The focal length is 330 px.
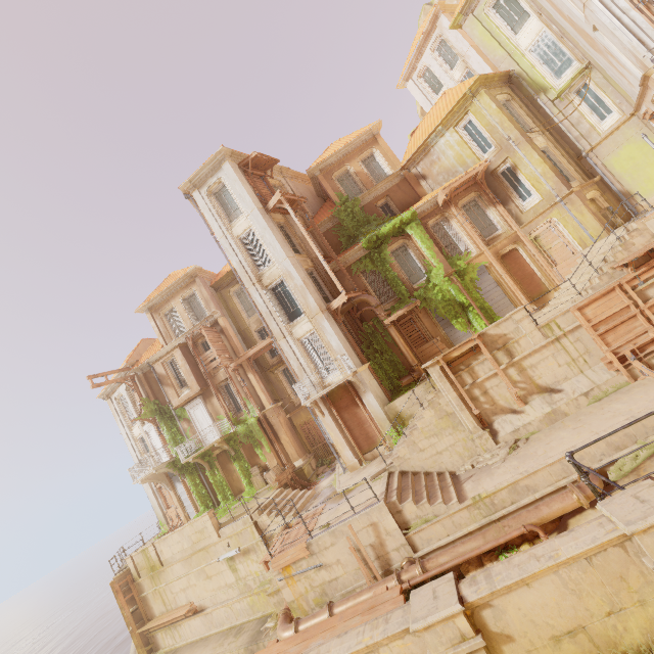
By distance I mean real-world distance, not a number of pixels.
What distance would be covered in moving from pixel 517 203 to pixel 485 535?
17.8m

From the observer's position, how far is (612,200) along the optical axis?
60.1 ft

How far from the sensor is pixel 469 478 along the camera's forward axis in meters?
13.1

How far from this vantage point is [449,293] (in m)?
19.7

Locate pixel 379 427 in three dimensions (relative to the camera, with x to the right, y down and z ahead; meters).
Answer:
(2.82, 5.40, 17.55)

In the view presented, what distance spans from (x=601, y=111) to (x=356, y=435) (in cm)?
2265

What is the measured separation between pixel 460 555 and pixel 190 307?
23.4m

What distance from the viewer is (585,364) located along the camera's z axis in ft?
44.3

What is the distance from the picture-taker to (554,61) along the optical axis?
62.2ft

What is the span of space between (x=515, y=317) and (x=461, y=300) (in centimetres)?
524

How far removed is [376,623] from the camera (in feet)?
12.6

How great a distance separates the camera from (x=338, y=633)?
14.7 ft

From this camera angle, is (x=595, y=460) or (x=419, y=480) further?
(x=419, y=480)

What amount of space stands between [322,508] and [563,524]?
9.51 meters

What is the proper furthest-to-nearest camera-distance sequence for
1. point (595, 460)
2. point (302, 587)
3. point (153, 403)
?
point (153, 403) → point (302, 587) → point (595, 460)

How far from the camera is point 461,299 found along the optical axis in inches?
762

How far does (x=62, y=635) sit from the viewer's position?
60.3 metres

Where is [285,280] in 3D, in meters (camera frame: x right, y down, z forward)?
(-2.49, -2.80, 19.69)

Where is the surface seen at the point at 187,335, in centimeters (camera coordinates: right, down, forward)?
(-1086, 68, 2547)

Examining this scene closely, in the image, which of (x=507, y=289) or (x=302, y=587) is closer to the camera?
(x=302, y=587)

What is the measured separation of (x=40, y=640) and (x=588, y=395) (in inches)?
4307

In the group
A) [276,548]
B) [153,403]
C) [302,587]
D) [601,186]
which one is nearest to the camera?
[302,587]
